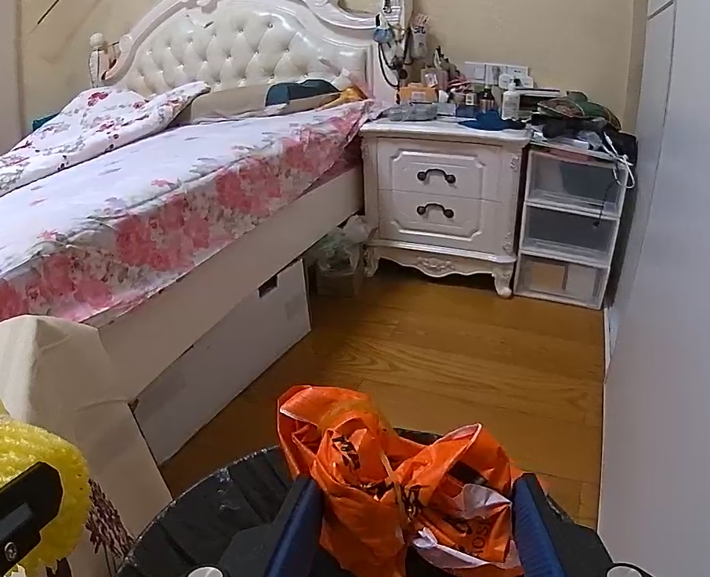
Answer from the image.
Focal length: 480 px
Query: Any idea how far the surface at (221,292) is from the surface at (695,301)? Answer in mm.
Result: 918 mm.
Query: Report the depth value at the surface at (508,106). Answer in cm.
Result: 148.0 cm.
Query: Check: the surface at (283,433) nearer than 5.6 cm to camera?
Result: No.
